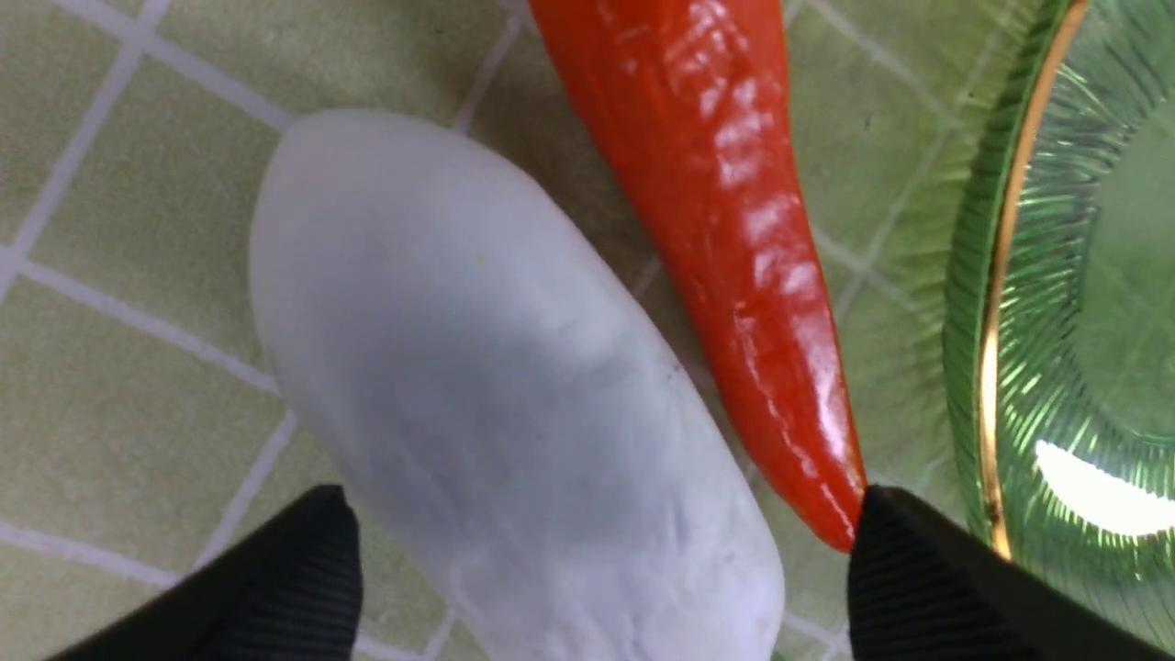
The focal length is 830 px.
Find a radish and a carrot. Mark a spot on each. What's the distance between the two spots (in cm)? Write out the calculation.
Radish: pixel (476, 366), depth ~ 11.4 cm
Carrot: pixel (726, 211), depth ~ 14.6 cm
Difference in the image plane ~ 4.7 cm
Depth difference = 14.6 - 11.4 = 3.2 cm
Straight-line distance = sqrt(difference in the image plane**2 + depth difference**2) = sqrt(4.7**2 + 3.2**2) = 5.7 cm
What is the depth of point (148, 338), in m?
0.139
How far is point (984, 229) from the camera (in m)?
0.162
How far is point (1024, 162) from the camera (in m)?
0.158
